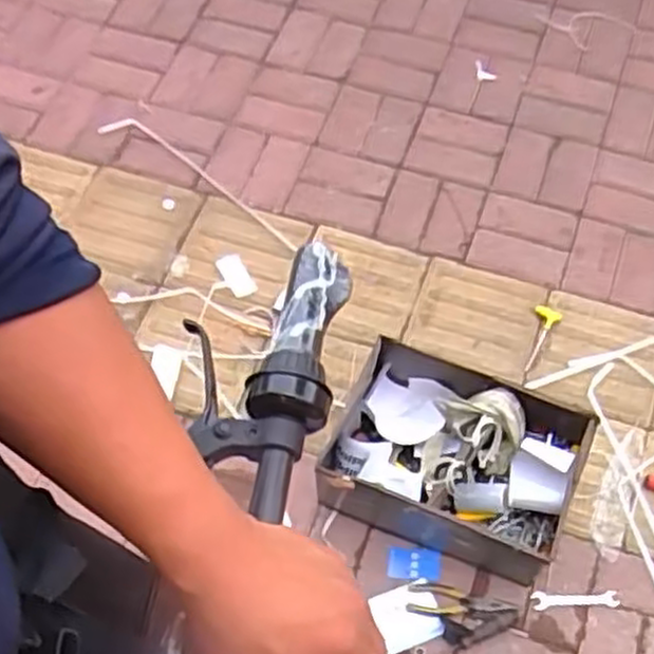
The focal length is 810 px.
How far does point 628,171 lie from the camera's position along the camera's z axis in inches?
71.62

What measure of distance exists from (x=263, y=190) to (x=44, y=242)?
143.0cm

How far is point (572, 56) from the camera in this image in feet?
6.609

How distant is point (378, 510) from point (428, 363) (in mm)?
261

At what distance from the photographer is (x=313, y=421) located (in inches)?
21.05

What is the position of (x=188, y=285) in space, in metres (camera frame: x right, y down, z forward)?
(-0.266, -0.068, 1.661)

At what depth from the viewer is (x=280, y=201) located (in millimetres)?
1801

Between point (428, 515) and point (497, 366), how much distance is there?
418 millimetres

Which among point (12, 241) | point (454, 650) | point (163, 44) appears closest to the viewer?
point (12, 241)

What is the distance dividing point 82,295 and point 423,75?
5.561 feet

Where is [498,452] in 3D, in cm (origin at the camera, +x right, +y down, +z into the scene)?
(29.2, 21.6, 134.8)

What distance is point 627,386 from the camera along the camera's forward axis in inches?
60.10

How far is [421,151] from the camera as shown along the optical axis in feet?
6.112

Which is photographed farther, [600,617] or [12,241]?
[600,617]

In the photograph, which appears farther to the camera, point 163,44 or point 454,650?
point 163,44

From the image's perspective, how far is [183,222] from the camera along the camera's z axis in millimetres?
1788

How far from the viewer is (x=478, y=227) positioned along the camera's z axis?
174.9cm

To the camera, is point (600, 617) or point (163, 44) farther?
point (163, 44)

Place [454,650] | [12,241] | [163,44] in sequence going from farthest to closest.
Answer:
[163,44] > [454,650] > [12,241]

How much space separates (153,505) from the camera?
0.412 m

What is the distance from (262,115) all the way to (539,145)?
61.1cm

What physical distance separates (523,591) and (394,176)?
0.938 m

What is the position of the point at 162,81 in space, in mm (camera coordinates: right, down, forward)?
(-367, -537, 2025)
